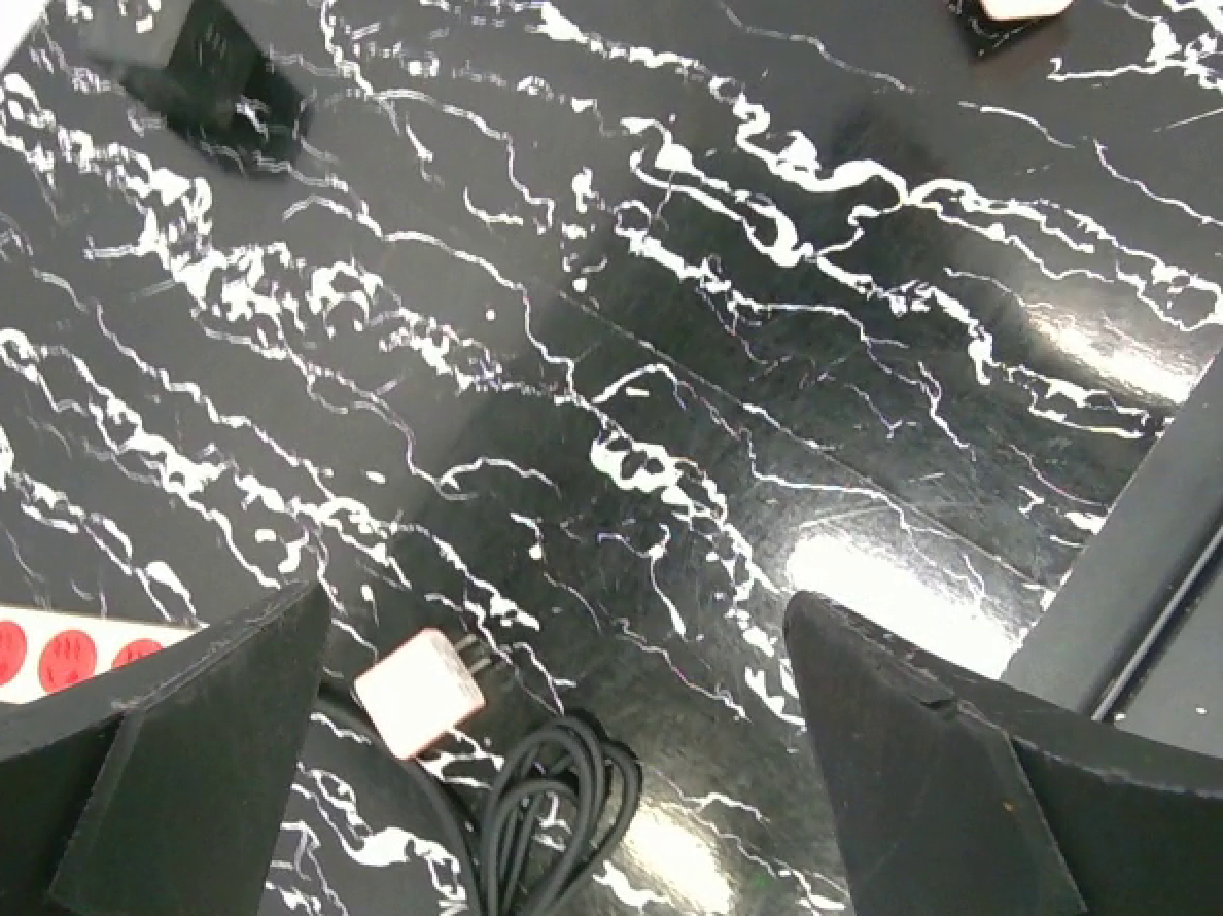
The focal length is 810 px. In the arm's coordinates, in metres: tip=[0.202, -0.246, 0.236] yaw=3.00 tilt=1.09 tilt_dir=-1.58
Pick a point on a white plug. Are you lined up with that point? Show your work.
White plug: pixel (421, 690)
Where the gripper would land if it went straight down: (678, 644)
Gap right in the image ~ -0.113 m
Gap up in the image ~ -0.022 m
Image right, in the arm's axes = (cos(yaw), sin(yaw)) = (cos(3.00), sin(3.00)) = (-0.990, 0.141)
Image up, in the arm's axes = (-sin(yaw), cos(yaw)) = (-0.141, -0.990)
Move = gap right * image right + gap up * image up = -0.113 * (-0.990, 0.141) + (-0.022) * (-0.141, -0.990) = (0.115, 0.006) m
Goal = tip + move = (0.202, -0.246) + (0.115, 0.006) = (0.317, -0.240) m
Length of the move = sqrt(0.115**2 + 0.006**2) = 0.115 m
Lined up (within 0.02 m)? 0.115 >= 0.02, so no
